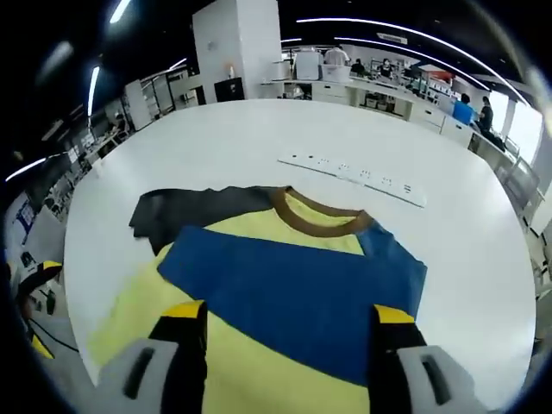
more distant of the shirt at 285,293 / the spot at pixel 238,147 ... spot at pixel 238,147
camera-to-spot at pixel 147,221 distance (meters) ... 0.260
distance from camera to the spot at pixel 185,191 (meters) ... 0.303
